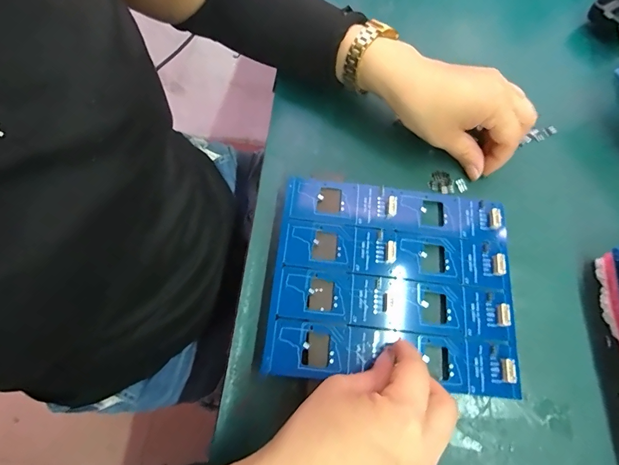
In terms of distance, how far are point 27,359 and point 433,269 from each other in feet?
0.90

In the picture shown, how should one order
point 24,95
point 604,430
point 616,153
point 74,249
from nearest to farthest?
point 24,95
point 74,249
point 604,430
point 616,153

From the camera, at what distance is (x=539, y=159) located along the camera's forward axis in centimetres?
37.7

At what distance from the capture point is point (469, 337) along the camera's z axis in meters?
0.28

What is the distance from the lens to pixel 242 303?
30.5cm

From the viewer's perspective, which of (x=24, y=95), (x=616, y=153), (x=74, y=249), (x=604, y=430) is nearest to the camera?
(x=24, y=95)

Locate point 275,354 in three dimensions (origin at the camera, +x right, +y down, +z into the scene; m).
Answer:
(-0.024, 0.087, 0.269)

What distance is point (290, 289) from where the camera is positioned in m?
0.29

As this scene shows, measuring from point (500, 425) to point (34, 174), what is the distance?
0.33 metres

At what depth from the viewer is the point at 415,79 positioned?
11.79 inches

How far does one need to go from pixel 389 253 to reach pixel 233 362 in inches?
5.85

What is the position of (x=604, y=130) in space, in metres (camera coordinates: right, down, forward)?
(0.287, -0.099, 0.364)

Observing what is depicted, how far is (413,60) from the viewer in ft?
1.01

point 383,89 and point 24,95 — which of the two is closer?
point 24,95

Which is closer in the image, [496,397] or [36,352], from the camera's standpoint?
[36,352]

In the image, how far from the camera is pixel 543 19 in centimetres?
42.6

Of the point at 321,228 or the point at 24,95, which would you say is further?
the point at 321,228

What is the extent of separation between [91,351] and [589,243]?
0.41 metres

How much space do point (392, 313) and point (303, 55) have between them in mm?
259

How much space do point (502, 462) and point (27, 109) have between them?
0.35m

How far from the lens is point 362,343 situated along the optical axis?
0.28 m

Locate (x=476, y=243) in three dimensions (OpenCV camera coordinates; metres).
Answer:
(0.141, 0.009, 0.314)

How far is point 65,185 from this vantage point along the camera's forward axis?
18.4 cm
